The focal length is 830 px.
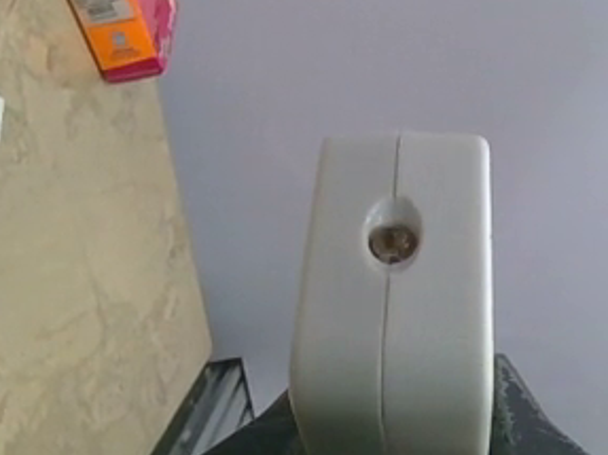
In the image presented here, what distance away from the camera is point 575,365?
0.801m

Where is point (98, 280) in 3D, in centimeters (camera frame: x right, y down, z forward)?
(-12.8, 3.4, 56.1)

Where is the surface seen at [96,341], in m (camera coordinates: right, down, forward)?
(-0.125, 0.071, 0.542)

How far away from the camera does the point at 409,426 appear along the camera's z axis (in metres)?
0.080

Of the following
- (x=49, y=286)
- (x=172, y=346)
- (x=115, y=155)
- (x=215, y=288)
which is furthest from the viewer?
(x=215, y=288)

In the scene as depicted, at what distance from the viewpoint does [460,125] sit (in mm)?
766

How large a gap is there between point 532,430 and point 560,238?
71.0cm

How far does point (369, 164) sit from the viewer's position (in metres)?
0.090

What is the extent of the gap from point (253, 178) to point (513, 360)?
31.2 cm

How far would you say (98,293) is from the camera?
558mm

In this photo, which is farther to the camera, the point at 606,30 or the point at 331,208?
the point at 606,30

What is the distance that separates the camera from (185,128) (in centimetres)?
79.6

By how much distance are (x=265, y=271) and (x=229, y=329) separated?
0.229 ft

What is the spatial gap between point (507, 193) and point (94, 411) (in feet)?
1.403

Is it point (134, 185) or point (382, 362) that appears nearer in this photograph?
point (382, 362)

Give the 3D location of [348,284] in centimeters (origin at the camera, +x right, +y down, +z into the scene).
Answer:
(0.5, 0.6, 8.2)

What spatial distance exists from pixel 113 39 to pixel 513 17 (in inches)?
13.97

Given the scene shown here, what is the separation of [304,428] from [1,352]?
1.246ft

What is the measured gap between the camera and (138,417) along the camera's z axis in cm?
59.0

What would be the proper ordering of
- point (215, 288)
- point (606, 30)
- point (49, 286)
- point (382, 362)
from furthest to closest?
point (215, 288), point (606, 30), point (49, 286), point (382, 362)

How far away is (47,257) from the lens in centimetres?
49.6

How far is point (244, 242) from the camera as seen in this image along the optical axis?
0.816 meters

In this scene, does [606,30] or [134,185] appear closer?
[134,185]
